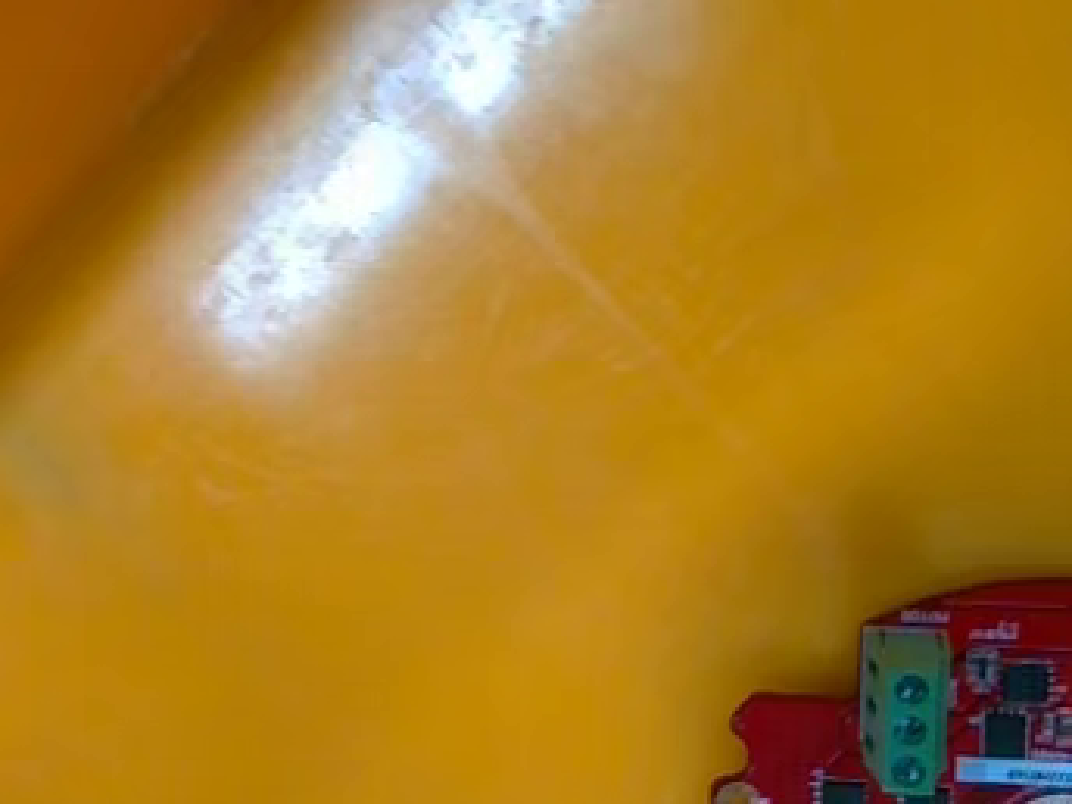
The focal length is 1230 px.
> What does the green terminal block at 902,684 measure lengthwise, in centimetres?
About 2.0 centimetres
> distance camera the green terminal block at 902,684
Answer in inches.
About 5.7 inches
